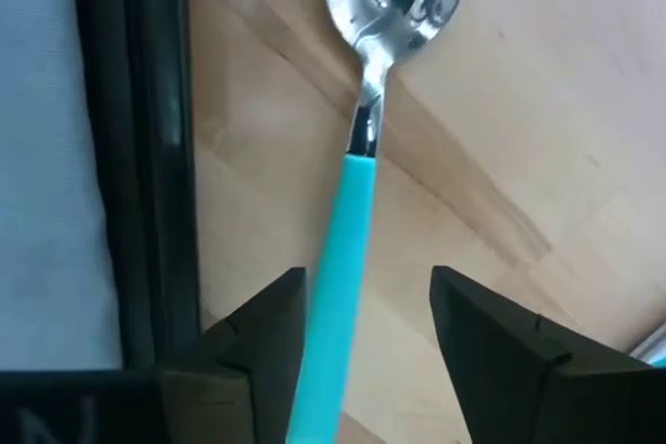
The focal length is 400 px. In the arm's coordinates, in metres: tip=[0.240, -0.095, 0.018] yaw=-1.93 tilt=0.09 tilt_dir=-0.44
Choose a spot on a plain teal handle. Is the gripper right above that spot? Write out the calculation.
Plain teal handle: at (334, 291)
Where the gripper would land: (371, 250)
Gap right in the picture ≈ -0.013 m
Gap up in the picture ≈ -0.008 m
Picture right, in the arm's axes = (cos(yaw), sin(yaw)) = (cos(-1.93), sin(-1.93)) = (-0.352, -0.936)
Picture up, in the arm's axes = (-sin(yaw), cos(yaw)) = (0.936, -0.352)
Move = gap right · picture right + gap up · picture up = -0.013 · (-0.352, -0.936) + (-0.008) · (0.936, -0.352) = (-0.003, 0.015) m
New position = tip + move = (0.240, -0.095) + (-0.003, 0.015) = (0.237, -0.080) m
Length of the move = √((-0.003)² + 0.015²) = 0.015 m
Lined up (within 0.02 m)? 0.015 < 0.02, so yes
